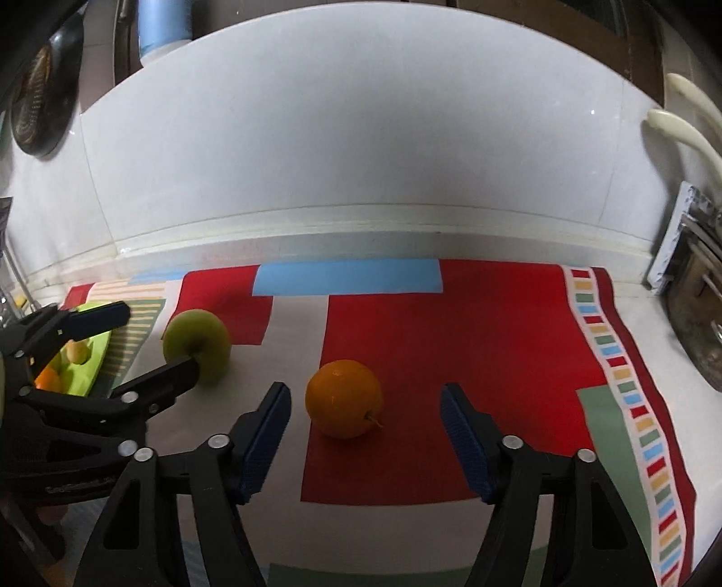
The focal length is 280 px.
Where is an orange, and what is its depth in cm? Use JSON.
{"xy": [344, 400], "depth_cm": 12.5}
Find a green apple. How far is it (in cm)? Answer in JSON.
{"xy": [196, 333], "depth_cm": 14.7}
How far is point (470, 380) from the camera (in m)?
0.161
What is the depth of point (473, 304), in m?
0.202
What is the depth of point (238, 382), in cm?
17.0
